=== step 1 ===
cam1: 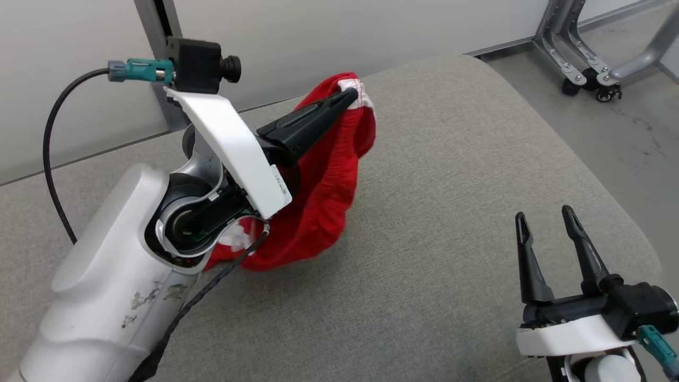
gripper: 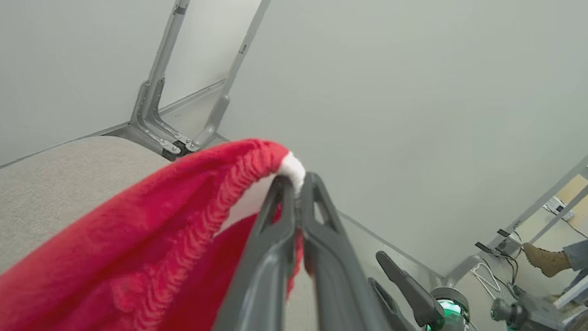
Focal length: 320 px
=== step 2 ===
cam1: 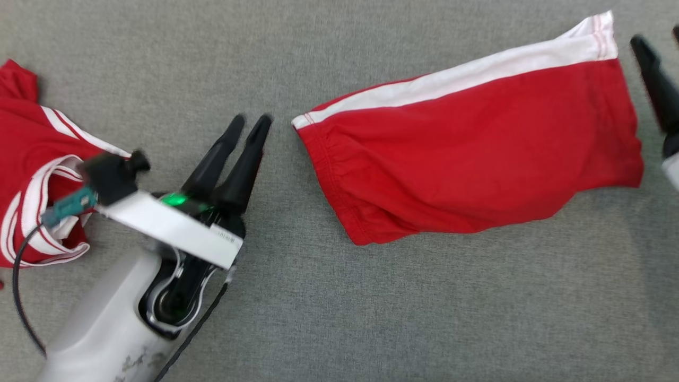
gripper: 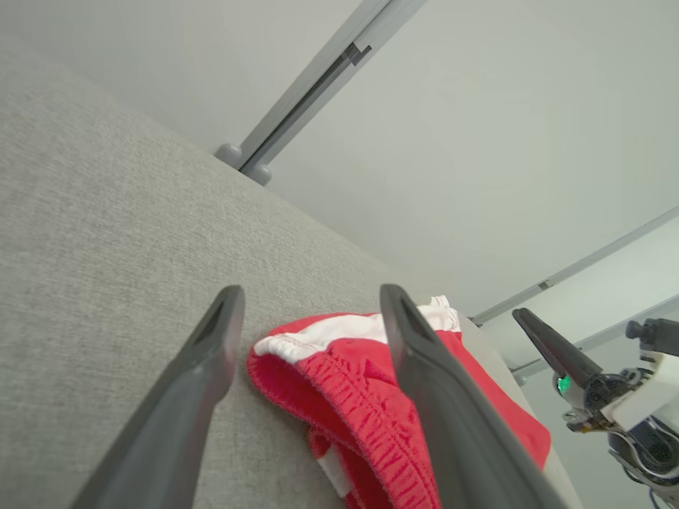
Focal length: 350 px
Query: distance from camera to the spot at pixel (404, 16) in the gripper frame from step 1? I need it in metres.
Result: 0.709 meters
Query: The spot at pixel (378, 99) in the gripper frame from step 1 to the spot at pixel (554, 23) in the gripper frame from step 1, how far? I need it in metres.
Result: 0.402 meters
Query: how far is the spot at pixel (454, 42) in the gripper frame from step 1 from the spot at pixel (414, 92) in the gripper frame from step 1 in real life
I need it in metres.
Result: 0.136 meters
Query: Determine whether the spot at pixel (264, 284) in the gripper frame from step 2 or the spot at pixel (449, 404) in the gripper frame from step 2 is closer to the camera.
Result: The spot at pixel (449, 404) in the gripper frame from step 2
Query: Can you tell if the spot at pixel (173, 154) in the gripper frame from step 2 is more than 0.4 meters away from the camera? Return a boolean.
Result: False
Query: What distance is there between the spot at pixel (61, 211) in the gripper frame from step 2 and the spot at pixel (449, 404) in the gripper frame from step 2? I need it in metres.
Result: 0.177 meters
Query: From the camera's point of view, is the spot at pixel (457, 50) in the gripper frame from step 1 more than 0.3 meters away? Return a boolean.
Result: True
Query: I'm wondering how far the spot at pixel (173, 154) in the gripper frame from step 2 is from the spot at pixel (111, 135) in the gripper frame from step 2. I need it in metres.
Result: 0.053 meters
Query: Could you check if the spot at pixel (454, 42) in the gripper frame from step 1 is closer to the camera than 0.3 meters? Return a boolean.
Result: False
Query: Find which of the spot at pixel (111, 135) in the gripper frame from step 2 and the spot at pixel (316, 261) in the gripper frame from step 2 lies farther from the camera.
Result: The spot at pixel (316, 261) in the gripper frame from step 2
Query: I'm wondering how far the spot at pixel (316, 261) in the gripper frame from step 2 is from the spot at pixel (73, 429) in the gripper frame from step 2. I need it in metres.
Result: 0.252 meters
